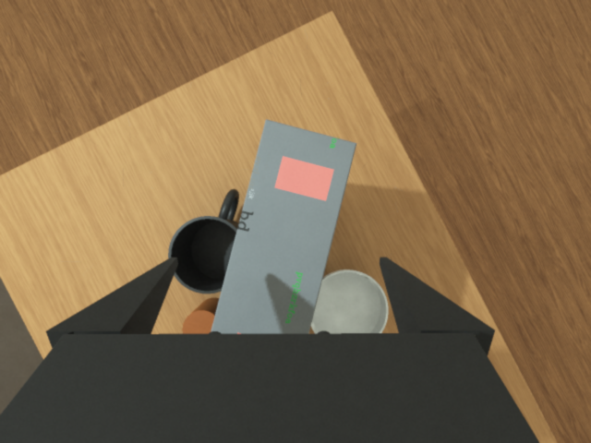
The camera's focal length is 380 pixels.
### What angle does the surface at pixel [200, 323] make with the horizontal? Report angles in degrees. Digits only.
0

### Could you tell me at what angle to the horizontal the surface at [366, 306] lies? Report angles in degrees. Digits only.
0

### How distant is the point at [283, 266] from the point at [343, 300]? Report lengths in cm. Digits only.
26.8

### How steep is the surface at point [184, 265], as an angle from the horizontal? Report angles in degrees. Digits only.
90

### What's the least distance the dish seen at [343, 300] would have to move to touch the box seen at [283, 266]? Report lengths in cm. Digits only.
2.2

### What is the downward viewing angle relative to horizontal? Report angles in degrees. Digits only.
88

